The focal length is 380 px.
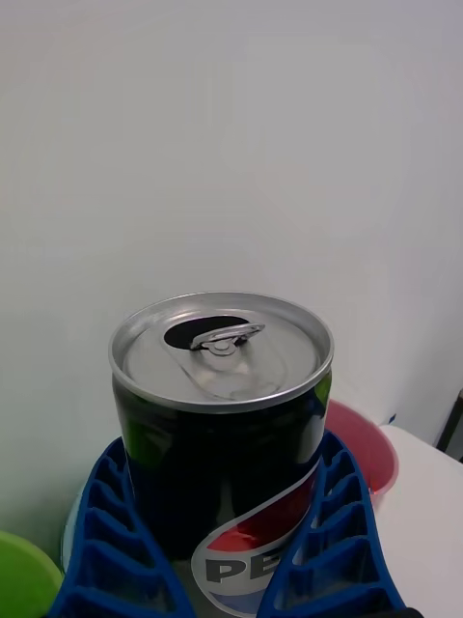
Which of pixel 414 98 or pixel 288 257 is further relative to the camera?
pixel 414 98

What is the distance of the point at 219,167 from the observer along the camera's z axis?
0.29m

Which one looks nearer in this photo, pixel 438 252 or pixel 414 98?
pixel 414 98

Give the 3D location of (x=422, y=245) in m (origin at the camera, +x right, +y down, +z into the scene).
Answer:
(0.305, -0.103, 0.595)

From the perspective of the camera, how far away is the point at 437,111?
470 millimetres

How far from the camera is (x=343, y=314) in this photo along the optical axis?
50.7 cm

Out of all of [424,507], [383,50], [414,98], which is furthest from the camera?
[424,507]

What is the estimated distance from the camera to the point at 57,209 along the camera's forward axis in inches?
8.70

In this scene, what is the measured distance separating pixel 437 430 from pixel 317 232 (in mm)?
1150

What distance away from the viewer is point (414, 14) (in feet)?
1.22

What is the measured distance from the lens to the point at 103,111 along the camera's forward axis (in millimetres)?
219

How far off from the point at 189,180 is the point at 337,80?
0.18 metres

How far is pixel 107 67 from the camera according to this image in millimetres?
213

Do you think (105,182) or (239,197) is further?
(239,197)

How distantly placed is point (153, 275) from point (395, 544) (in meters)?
0.54

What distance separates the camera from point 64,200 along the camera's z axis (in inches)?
8.72

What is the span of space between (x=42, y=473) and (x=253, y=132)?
0.31 metres

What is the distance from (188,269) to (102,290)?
0.236ft

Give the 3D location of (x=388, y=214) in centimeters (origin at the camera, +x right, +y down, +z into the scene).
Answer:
(20.2, -12.3, 48.3)

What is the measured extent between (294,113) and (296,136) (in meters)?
0.02

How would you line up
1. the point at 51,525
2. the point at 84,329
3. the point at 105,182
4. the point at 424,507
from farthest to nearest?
the point at 424,507 > the point at 51,525 > the point at 84,329 > the point at 105,182

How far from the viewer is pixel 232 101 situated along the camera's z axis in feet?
0.90

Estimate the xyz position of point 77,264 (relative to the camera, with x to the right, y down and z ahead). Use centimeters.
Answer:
(-9.7, -3.0, 24.1)
